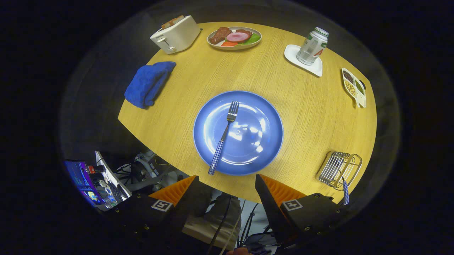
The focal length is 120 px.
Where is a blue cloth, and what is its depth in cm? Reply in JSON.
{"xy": [151, 75], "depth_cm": 26.4}
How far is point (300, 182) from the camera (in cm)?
24.1
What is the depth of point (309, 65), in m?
0.254
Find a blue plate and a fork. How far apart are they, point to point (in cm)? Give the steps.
Blue plate: at (253, 142), depth ≈ 26.1 cm
Fork: at (235, 105), depth ≈ 27.2 cm
Gap in the image plane ≈ 11.0 cm
Depth gap = 27.2 − 26.1 = 1.1 cm
Straight-line distance = √(gap in the image plane² + depth gap²) = √(11.0² + 1.1²) = 11.1 cm
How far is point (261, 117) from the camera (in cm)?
26.2
